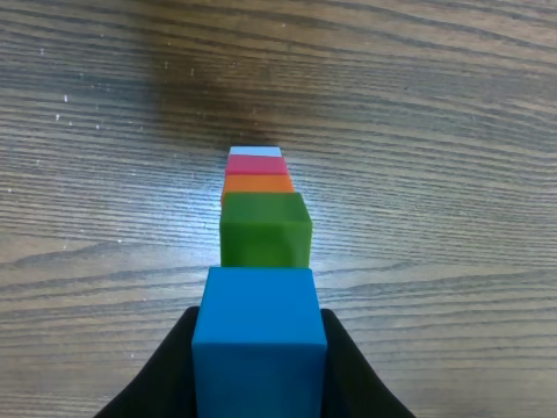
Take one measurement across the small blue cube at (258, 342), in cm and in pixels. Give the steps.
Real span: about 2.6 cm
Edge pixels: (193, 342), (325, 342)
Span in the image = 325 - 193 = 132 px
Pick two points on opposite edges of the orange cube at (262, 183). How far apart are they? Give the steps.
Real span: about 2.4 cm
Edge pixels: (224, 188), (291, 180)
Span in the image = sqrt((291 - 224)^2 + (188 - 180)^2) = 67 px
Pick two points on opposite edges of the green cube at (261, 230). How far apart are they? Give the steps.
Real span: about 2.5 cm
Edge pixels: (221, 230), (311, 230)
Span in the image = 311 - 221 = 90 px
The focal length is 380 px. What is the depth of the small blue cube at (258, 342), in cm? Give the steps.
Distance from the camera = focal length * real span / span in the image = 380 * 2.6 / 132 = 7.5 cm
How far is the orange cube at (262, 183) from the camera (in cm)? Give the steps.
Distance from the camera = focal length * real span / span in the image = 380 * 2.4 / 67 = 13.6 cm
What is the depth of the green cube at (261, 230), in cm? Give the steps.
Distance from the camera = focal length * real span / span in the image = 380 * 2.5 / 90 = 10.6 cm
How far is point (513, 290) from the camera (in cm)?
23.5
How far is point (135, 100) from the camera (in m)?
0.192
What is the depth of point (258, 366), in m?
0.076
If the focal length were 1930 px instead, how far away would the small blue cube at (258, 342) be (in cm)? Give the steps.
Distance from the camera = focal length * real span / span in the image = 1930 * 2.6 / 132 = 38.0 cm
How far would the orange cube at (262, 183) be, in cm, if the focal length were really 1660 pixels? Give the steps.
Distance from the camera = focal length * real span / span in the image = 1660 * 2.4 / 67 = 59.5 cm
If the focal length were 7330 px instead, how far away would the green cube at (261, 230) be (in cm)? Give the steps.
Distance from the camera = focal length * real span / span in the image = 7330 * 2.5 / 90 = 203.6 cm
